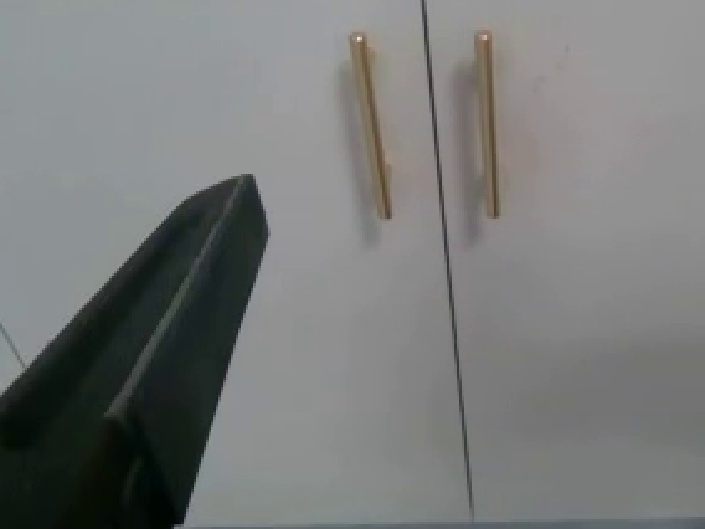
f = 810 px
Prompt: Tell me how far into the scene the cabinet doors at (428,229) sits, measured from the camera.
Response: about 25.7 inches

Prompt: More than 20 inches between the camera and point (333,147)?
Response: yes

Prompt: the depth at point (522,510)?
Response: about 35.7 inches

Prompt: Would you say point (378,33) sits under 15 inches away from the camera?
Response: no

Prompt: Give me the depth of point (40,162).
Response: about 26.1 inches

